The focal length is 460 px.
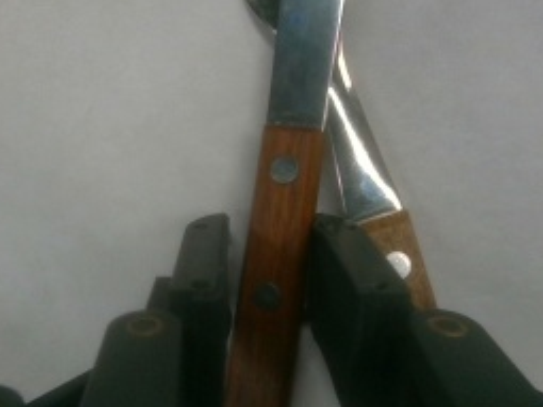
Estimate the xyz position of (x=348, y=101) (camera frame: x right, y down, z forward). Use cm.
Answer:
(1.8, -2.4, 11.1)

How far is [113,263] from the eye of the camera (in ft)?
0.354

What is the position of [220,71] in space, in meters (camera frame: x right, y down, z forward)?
(-0.012, -0.032, 0.112)

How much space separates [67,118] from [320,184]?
0.207ft

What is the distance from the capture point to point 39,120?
0.355ft

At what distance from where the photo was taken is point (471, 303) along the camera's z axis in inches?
4.46

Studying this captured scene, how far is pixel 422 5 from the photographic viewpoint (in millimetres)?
116

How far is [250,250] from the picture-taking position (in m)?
0.085

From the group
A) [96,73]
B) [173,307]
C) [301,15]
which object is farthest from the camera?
[96,73]

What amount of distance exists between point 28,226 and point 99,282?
0.072 feet

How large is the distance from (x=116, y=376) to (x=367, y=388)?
0.038 meters

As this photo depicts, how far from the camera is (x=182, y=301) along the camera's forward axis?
67 mm

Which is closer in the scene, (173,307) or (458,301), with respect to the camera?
(173,307)

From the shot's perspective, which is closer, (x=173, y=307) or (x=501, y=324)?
(x=173, y=307)

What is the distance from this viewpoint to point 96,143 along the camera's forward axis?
10.9cm

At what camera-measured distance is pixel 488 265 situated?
0.114 metres

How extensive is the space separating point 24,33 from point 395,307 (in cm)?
10.5

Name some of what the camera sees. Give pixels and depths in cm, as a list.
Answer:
- wooden-handled fork [358, 165]: 9.2 cm
- wooden-handled knife [301, 50]: 8.9 cm
